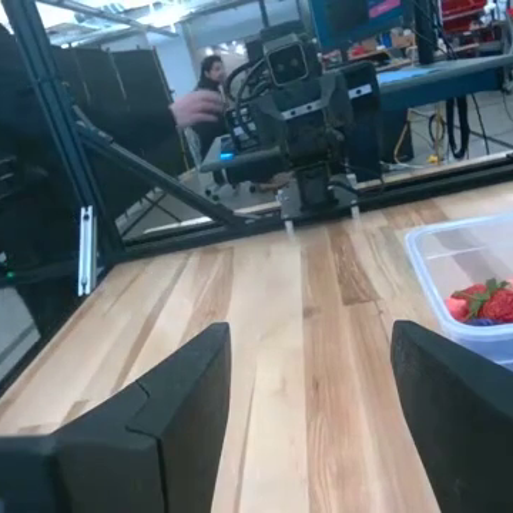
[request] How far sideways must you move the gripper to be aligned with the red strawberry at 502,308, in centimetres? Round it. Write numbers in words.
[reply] Right sixteen centimetres.
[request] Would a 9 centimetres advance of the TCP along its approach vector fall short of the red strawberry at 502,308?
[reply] Yes.
